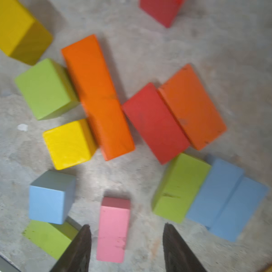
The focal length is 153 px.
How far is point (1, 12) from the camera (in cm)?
10.1
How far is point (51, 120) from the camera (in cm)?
14.3
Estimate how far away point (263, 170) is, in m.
0.150
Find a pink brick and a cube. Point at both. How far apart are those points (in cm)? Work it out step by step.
Pink brick: at (113, 229), depth: about 14.9 cm
Cube: at (51, 197), depth: about 12.7 cm
Offset across the image: about 6.1 cm
Depth offset = 14.9 - 12.7 = 2.2 cm
Distance = sqrt(offset across the image^2 + depth offset^2) = sqrt(6.1^2 + 2.2^2) = 6.5 cm
